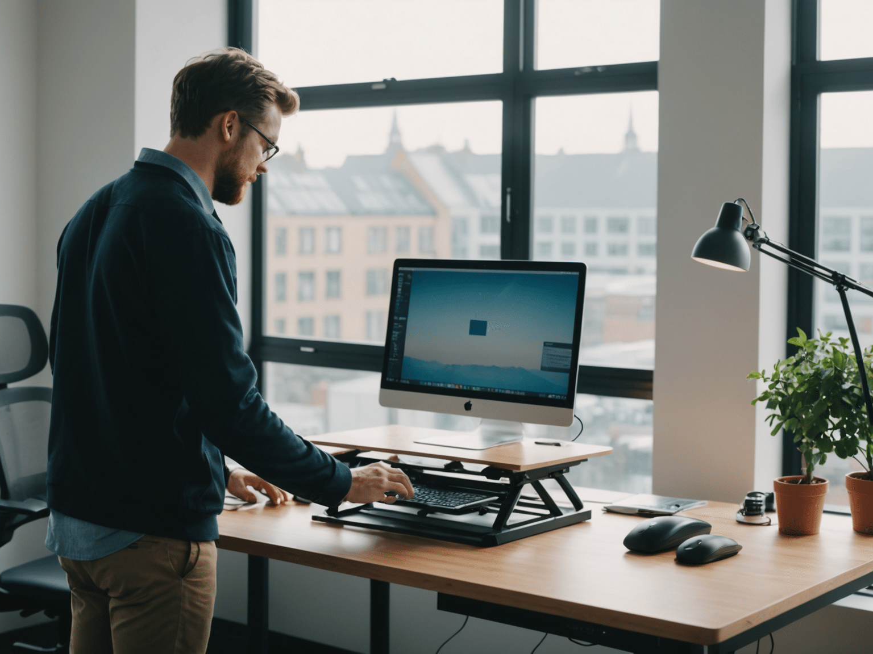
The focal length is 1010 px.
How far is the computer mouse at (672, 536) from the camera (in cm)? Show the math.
Opposite edges: (624, 545), (708, 522)
Actual span ≈ 16.7 cm
Span in the image = √((708 - 624)² + (545 - 522)²) = 87 px
Depth = focal length × actual span / span in the image = 1010 × 16.7 / 87 = 193.9 cm
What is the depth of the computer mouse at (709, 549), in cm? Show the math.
Opposite edges: (677, 549), (741, 549)
Actual span ≈ 11.8 cm
Span in the image = 741 - 677 = 64 px
Depth = focal length × actual span / span in the image = 1010 × 11.8 / 64 = 186.2 cm
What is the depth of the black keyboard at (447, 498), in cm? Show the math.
Opposite edges: (414, 488), (497, 499)
Actual span ≈ 17.9 cm
Span in the image = √((497 - 414)² + (499 - 488)²) = 84 px
Depth = focal length × actual span / span in the image = 1010 × 17.9 / 84 = 215.2 cm
